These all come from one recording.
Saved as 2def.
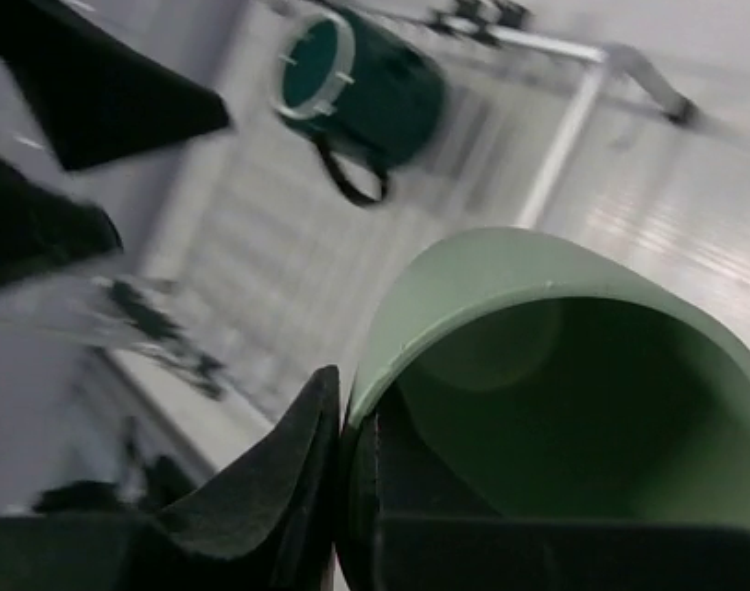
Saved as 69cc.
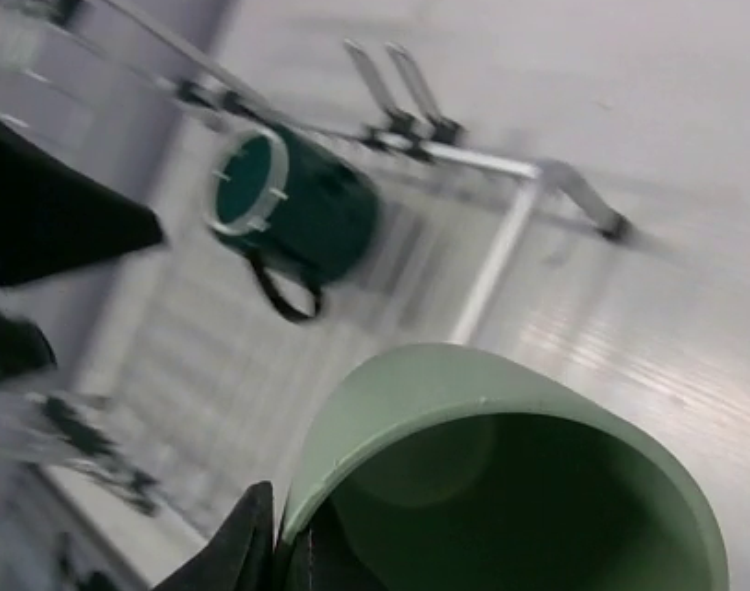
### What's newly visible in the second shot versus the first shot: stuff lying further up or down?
Up

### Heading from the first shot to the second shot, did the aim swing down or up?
Up

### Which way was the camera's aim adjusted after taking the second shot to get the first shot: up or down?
Down

